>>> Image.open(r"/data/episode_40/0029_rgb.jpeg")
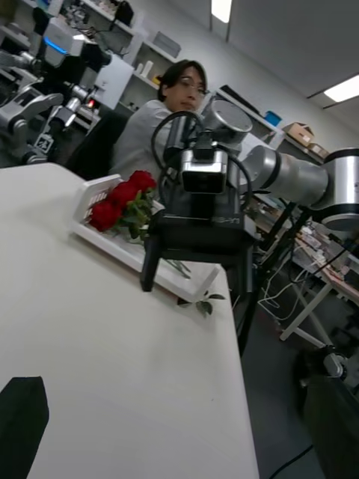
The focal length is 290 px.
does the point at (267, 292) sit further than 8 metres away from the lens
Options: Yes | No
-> No
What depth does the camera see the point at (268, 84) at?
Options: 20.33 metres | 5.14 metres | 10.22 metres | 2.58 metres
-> 5.14 metres
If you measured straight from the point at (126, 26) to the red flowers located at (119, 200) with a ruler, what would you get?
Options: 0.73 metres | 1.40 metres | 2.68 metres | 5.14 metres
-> 5.14 metres
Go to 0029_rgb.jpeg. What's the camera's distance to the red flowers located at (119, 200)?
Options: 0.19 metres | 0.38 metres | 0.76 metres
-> 0.76 metres
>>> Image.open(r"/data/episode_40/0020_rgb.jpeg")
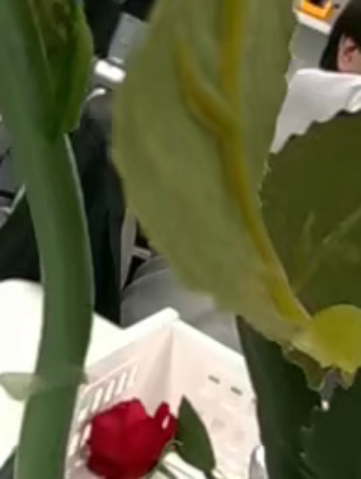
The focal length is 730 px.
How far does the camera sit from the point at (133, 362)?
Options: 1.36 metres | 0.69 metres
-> 0.69 metres
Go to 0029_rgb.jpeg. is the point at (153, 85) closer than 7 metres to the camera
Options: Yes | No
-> Yes
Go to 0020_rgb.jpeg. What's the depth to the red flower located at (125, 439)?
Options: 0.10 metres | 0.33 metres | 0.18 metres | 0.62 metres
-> 0.62 metres
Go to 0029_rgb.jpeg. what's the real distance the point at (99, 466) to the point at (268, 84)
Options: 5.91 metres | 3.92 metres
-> 5.91 metres
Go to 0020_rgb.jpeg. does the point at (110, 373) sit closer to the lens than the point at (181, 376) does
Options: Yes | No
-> Yes
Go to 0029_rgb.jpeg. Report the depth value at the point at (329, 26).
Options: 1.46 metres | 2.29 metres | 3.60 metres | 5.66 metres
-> 3.60 metres
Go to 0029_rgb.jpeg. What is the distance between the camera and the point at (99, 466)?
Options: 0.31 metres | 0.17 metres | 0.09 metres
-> 0.31 metres
